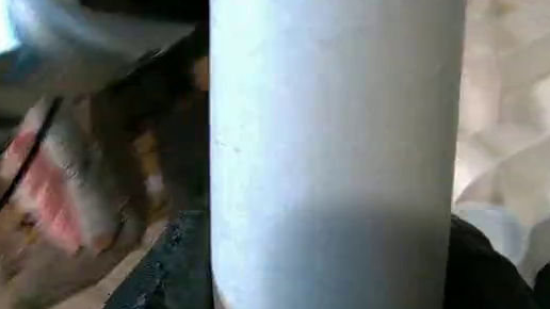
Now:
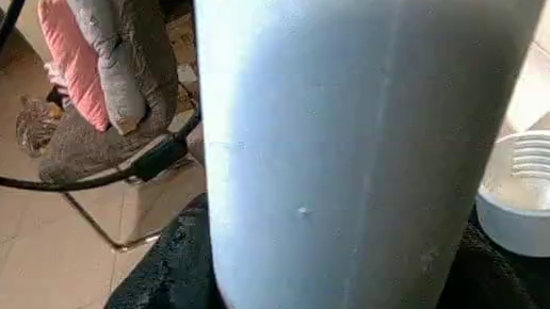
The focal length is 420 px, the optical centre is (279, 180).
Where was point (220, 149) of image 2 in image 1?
moved
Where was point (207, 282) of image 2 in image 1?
on the gripper
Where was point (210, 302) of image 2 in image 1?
on the gripper
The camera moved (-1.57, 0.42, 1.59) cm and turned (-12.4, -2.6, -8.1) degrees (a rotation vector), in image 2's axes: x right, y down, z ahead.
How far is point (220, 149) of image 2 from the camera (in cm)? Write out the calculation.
Same point in image 1: it moved, so can't triangulate
Estimated depth ~ 6.5 cm
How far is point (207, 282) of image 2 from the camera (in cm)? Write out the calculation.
Same point in image 1: it moves with the camera, so can't triangulate
Estimated depth ~ 7.5 cm
